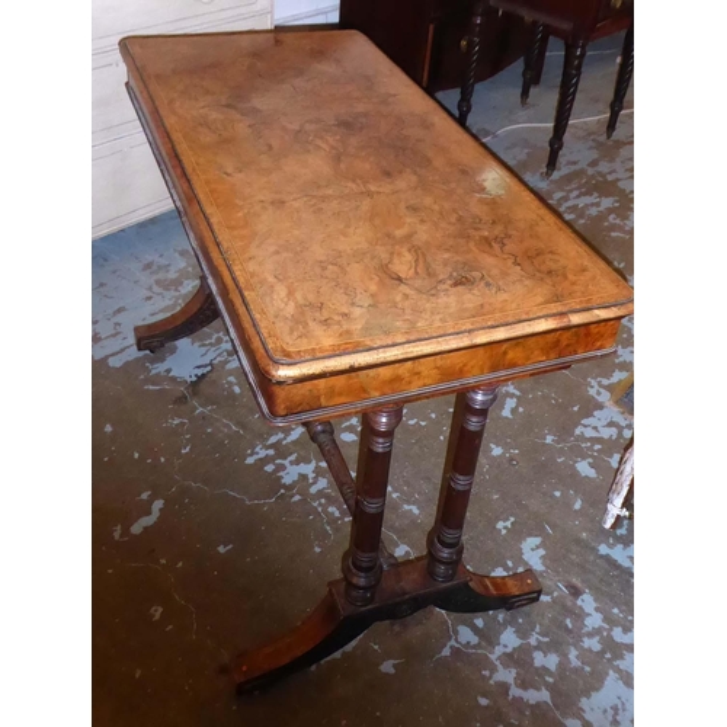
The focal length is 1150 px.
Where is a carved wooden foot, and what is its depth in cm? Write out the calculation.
Position in the image: (384, 605)
Edge pixels: (233, 666), (532, 573)
Apparent size = √((532 − 233)² + (666 − 573)²) = 313 px
Actual size ≈ 48.0 cm
Distance = focal length × actual size / apparent size = 1150 × 48.0 / 313 = 176.4 cm
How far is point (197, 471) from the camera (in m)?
2.065
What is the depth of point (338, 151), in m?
1.611
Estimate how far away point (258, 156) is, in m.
1.581
